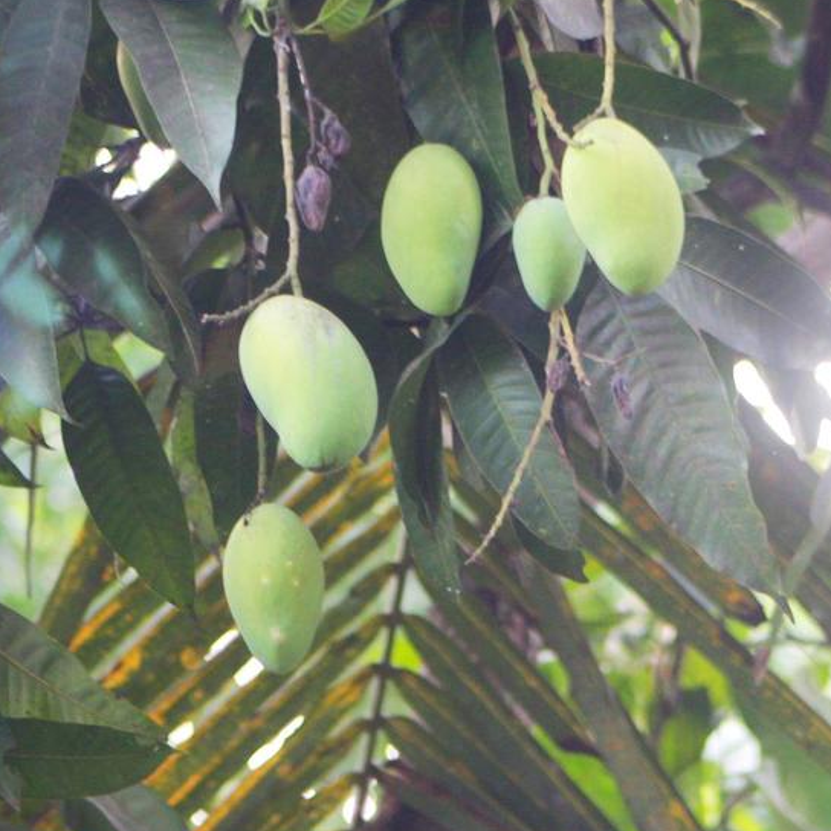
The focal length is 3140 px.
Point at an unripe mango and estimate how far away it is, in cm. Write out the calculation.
Position in the image: (624, 203)
Endpoints: (593, 121), (653, 289)
Span in the image = √((653 − 593)² + (289 − 121)²) = 178 px
Actual span ≈ 9.4 cm
Depth = focal length × actual span / span in the image = 3140 × 9.4 / 178 = 165.8 cm
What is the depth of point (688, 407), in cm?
178.2
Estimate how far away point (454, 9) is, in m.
1.806
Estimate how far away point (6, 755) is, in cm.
192.6
